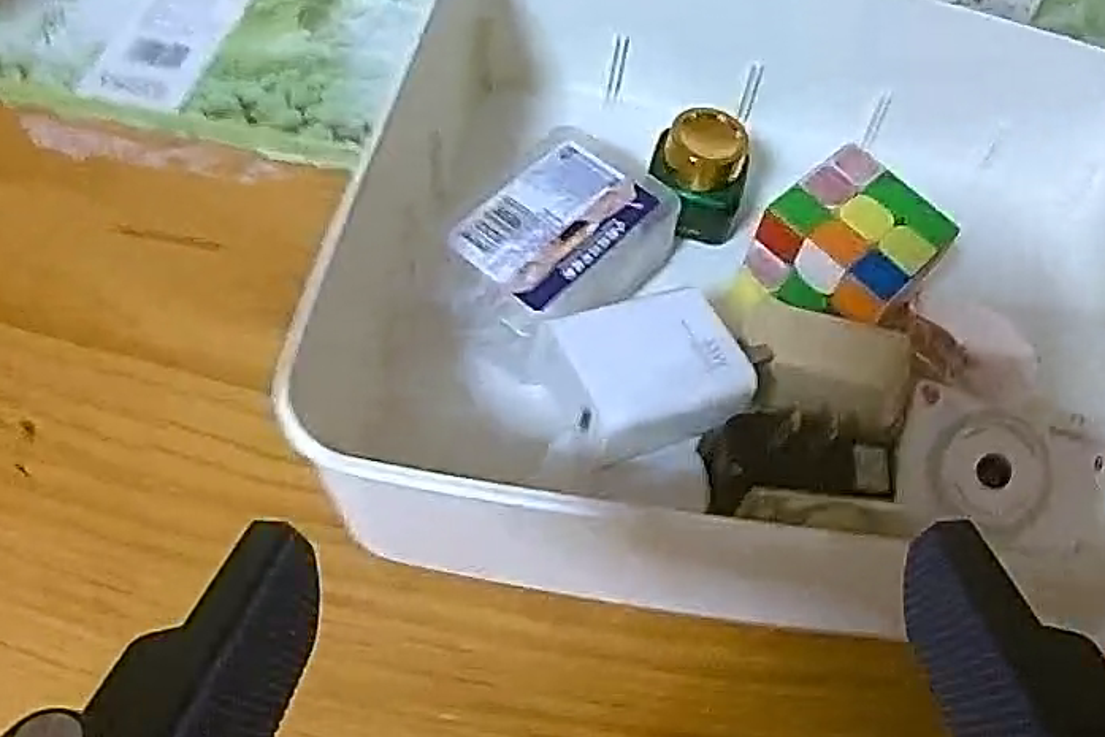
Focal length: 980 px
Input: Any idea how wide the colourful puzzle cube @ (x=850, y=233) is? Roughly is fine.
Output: About 6 centimeters.
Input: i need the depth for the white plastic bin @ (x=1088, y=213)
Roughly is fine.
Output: About 42 centimeters.
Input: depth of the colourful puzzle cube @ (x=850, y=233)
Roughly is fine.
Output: About 33 centimeters.
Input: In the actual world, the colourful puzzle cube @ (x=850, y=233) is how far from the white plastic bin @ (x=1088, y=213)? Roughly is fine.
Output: About 17 centimeters.
